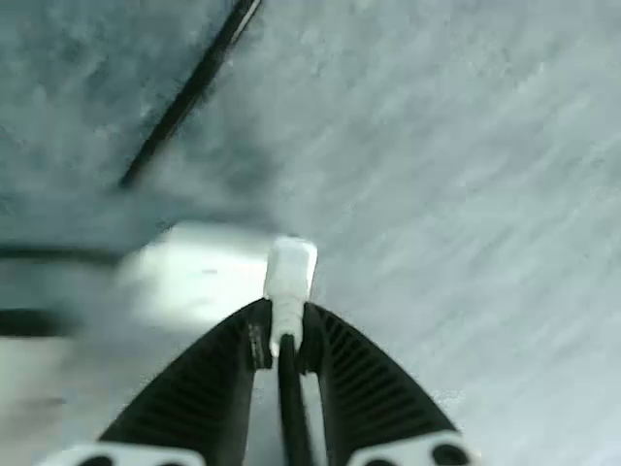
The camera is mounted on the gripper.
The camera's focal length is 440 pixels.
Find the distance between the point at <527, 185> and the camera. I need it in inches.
6.5 inches
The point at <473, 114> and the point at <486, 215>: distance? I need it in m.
0.038 metres
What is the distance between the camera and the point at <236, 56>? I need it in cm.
14.7 centimetres
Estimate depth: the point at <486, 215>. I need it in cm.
16.8 centimetres
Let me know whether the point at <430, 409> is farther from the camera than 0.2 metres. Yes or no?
No
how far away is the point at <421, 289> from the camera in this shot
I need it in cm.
17.3 centimetres
